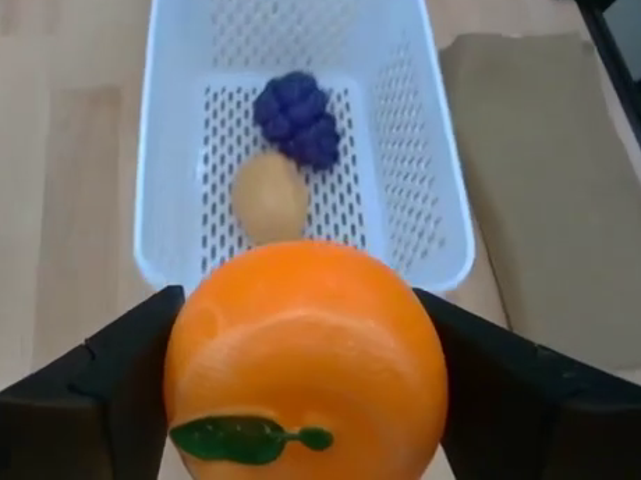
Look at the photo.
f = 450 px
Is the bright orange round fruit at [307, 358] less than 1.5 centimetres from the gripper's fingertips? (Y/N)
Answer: N
